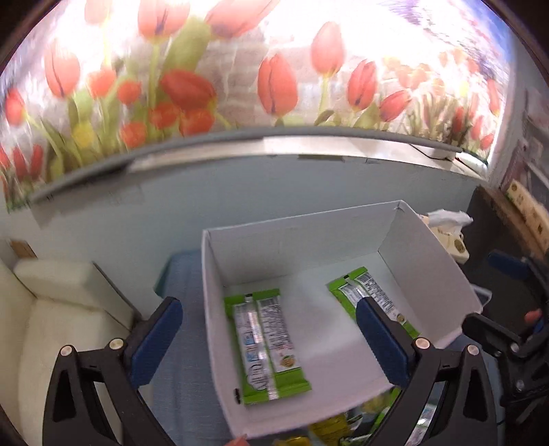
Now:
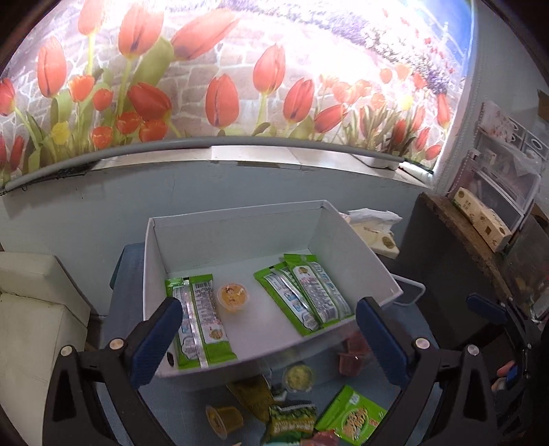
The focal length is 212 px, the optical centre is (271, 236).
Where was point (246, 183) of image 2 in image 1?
[308, 178]
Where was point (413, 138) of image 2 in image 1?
[470, 127]
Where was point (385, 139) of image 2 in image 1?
[446, 128]
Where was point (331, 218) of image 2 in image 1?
[409, 221]
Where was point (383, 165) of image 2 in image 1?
[442, 156]
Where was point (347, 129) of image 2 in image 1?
[411, 117]
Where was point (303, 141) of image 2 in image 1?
[369, 131]
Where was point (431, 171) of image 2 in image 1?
[485, 161]
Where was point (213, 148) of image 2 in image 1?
[267, 141]
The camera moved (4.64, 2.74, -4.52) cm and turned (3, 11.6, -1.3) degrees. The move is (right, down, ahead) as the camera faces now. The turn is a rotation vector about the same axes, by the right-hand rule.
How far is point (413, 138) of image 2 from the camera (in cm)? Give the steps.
Same point in image 1: (470, 127)
Lens distortion: too large to triangulate
Depth ≈ 48.4 cm
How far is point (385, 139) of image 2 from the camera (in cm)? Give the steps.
Same point in image 1: (446, 128)
Lens distortion: too large to triangulate
Depth ≈ 46.0 cm
